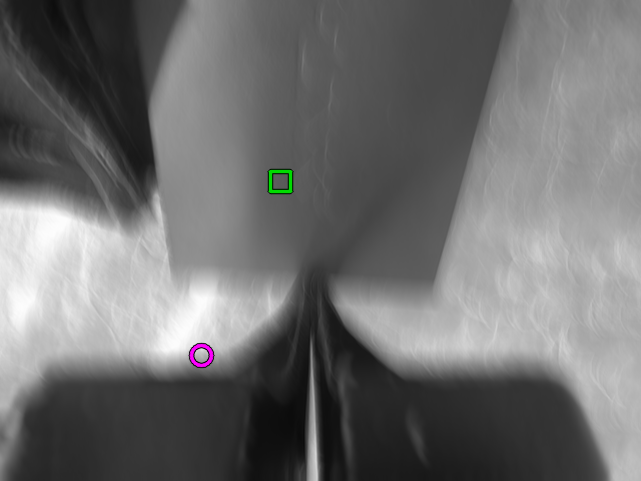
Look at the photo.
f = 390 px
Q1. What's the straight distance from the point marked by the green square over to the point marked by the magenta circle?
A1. 0.121 m

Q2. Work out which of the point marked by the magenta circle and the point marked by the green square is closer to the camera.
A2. the point marked by the green square

